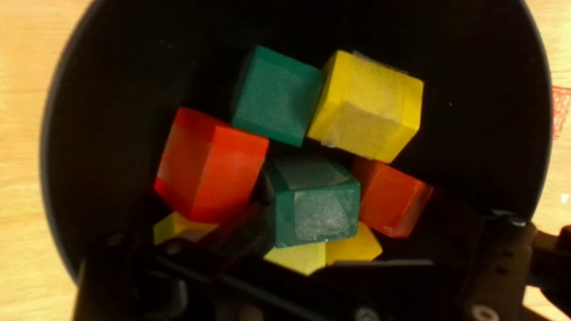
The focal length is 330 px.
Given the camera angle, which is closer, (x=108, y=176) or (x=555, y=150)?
(x=108, y=176)

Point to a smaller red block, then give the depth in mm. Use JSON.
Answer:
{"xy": [395, 198], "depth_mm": 149}

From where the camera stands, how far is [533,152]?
13.6cm

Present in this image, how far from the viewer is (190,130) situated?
5.06 inches

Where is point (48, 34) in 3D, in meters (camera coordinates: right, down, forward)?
(-0.101, -0.055, 0.139)

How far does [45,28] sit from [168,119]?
0.063 meters

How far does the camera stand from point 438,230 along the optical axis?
155 millimetres

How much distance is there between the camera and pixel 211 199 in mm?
126

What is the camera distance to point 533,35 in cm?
12.0

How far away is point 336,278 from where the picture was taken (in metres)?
0.078

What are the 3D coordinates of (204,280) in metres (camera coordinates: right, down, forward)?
(-0.022, 0.032, 0.088)

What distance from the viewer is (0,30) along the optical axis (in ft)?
0.446

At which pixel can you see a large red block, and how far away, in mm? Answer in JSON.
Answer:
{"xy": [212, 167], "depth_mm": 122}

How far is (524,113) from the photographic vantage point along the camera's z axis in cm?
13.5

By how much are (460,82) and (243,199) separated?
0.108 metres

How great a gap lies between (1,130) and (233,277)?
0.136 m

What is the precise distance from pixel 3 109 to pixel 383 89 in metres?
0.162

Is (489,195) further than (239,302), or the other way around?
(489,195)
